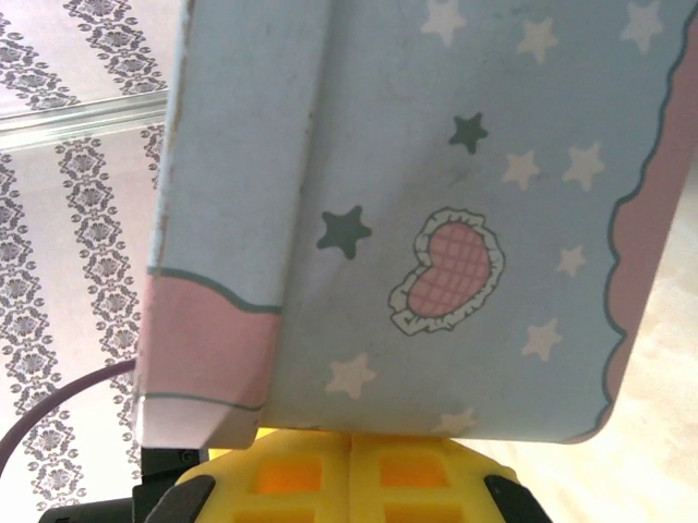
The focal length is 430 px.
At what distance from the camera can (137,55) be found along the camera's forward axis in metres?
0.607

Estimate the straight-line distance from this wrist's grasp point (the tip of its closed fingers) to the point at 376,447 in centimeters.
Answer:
2.3

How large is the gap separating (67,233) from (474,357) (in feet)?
2.565

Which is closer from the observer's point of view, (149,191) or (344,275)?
(344,275)

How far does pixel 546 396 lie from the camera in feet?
0.227

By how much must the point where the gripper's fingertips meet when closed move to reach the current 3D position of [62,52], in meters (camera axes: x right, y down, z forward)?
(-0.381, -0.319, 0.470)

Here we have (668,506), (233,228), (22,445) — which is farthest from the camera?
(22,445)

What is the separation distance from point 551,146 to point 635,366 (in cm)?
9.6

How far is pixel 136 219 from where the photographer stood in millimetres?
707

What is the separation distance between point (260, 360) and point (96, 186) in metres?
0.769

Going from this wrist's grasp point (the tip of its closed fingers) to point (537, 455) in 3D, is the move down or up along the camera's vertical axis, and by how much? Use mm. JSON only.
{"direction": "down", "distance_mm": 50}

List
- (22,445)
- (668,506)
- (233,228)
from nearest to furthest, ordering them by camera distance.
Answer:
(233,228)
(668,506)
(22,445)

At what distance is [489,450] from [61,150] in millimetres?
773

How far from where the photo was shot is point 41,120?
2.211 ft

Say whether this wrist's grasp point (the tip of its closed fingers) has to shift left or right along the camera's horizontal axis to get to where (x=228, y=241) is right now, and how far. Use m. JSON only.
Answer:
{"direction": "left", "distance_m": 0.017}

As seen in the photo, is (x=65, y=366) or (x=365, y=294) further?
(x=65, y=366)

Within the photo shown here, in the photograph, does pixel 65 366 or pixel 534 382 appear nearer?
pixel 534 382

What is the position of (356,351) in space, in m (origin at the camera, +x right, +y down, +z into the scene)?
(0.001, 0.013, 0.065)

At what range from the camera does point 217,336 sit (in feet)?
0.198

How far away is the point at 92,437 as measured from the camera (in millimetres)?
657

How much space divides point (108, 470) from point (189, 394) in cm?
75.1

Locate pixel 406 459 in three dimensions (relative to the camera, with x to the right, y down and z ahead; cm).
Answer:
(0.9, 3.2, 7.1)

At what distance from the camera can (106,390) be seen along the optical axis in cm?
66.8

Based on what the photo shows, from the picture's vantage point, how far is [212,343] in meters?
0.060

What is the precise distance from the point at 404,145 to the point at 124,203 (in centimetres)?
75.5

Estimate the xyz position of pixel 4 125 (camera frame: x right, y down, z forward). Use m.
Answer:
(-0.539, -0.220, 0.664)

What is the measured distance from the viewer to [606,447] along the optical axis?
14.5cm
